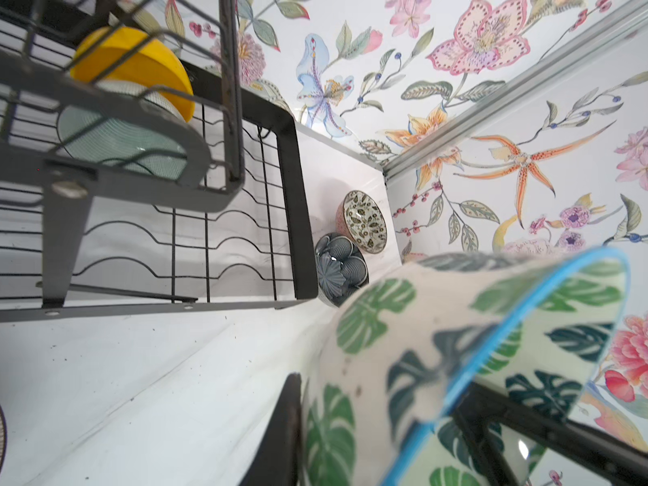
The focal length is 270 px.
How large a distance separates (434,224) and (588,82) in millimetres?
353

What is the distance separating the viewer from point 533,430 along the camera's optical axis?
0.111 metres

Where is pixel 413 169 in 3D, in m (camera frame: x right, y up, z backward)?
(0.240, 0.186, -0.740)

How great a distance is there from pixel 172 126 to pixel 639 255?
2.062ft

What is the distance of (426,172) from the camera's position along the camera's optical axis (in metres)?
0.711

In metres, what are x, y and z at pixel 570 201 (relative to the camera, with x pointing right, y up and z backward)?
(0.435, 0.068, -0.495)

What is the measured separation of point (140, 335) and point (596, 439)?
336 mm

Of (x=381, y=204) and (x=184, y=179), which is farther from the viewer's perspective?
(x=381, y=204)

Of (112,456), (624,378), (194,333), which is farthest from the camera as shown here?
(624,378)

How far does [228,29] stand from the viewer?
0.138 meters

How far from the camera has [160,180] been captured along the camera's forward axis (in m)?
0.089

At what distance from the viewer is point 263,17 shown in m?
0.411

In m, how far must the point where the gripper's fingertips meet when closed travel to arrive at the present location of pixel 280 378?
0.297

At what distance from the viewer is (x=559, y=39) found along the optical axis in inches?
19.36

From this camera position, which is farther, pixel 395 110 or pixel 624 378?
pixel 395 110

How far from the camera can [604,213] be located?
1.514 feet

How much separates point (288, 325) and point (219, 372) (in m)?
0.109

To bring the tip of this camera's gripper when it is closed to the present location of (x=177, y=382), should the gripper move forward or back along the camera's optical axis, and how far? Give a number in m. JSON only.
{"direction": "forward", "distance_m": 0.191}

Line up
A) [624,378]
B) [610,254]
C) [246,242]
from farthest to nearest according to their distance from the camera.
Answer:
[624,378] → [246,242] → [610,254]

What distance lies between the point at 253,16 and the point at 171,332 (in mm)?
435

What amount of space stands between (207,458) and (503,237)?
1.972 feet

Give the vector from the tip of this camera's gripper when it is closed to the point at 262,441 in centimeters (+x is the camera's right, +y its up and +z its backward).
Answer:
(-1.1, 0.4, 2.8)

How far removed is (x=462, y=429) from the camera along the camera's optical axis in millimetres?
122

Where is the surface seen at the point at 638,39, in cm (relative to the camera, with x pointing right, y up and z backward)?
(51.4, 31.1, -45.6)

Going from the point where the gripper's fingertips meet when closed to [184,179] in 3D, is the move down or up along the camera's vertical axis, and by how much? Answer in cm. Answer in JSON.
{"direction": "up", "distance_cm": 6.9}

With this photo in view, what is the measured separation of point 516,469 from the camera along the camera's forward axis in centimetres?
11.6

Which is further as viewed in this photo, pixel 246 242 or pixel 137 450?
pixel 246 242
